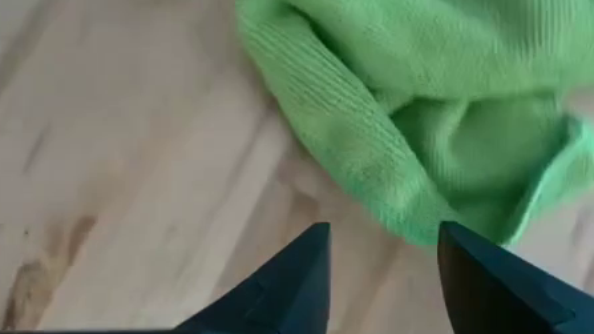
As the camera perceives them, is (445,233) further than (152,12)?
No

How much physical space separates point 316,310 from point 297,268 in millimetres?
10

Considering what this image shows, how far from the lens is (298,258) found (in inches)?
3.23

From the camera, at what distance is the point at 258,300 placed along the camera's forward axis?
0.066 metres

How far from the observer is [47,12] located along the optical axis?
0.152 meters

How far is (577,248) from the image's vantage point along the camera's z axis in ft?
0.548

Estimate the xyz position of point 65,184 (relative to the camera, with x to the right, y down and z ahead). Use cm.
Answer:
(-7.5, 0.6, 14.9)

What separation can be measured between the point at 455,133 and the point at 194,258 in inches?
4.08

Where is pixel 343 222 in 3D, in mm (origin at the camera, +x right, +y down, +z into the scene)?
(17, 21, 158)

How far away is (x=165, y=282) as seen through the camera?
0.150 metres

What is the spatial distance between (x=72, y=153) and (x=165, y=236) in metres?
0.040

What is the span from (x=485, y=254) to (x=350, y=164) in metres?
0.071

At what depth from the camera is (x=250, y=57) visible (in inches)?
6.23

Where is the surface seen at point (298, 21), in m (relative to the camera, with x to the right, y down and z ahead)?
(0.001, -0.048, 0.143)

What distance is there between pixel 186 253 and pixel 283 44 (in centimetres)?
7.8

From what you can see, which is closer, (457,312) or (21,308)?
(457,312)

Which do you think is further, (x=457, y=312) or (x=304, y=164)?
(x=304, y=164)

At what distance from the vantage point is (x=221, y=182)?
6.07 inches

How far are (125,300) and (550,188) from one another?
157mm

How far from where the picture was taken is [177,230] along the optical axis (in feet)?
0.498

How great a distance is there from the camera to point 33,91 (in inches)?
5.91
